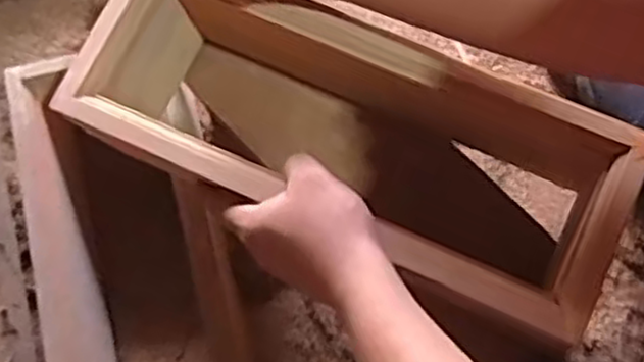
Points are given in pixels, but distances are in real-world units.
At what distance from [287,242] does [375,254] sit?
0.057m

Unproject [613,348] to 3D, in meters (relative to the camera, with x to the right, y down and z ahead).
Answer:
(0.281, 0.161, 0.719)

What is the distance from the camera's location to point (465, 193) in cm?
61.9

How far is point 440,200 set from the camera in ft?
2.033

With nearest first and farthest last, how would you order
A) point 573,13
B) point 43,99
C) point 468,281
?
point 573,13 < point 468,281 < point 43,99

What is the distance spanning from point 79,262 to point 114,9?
25.7 cm

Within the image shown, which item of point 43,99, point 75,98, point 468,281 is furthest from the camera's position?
point 43,99

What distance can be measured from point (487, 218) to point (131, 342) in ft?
1.222

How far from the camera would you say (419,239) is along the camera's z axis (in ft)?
1.616

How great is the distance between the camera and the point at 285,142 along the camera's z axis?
0.655 metres

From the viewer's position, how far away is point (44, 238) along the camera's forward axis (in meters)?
0.690

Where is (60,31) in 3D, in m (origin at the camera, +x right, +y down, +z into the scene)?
(-0.283, -0.163, 0.829)

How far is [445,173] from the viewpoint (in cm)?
62.0

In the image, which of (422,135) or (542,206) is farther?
(542,206)

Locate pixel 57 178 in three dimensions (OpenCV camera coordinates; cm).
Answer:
(-23.9, -0.2, 69.9)

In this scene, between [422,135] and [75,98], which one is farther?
[422,135]

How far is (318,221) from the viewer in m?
0.470

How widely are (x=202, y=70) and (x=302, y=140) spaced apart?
114 mm

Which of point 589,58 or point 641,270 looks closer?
point 589,58

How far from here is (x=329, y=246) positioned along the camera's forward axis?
1.519ft

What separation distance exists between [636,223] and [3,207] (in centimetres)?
56.8

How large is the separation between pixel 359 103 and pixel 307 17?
0.121 metres

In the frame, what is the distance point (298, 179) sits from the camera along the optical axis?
1.599 ft
